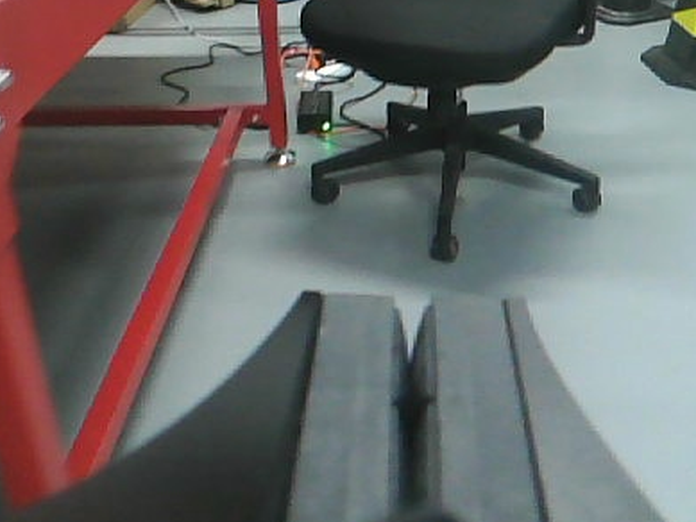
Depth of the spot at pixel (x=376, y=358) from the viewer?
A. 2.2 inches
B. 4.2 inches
B. 4.2 inches
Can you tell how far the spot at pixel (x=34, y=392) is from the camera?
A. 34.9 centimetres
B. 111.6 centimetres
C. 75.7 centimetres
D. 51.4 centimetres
C. 75.7 centimetres
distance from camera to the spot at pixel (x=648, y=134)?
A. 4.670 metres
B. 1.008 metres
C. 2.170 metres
C. 2.170 metres
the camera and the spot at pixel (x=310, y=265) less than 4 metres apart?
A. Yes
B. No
A. Yes
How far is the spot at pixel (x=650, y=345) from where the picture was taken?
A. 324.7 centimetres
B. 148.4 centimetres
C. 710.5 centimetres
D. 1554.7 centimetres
B. 148.4 centimetres
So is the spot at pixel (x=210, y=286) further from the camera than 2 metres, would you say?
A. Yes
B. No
B. No
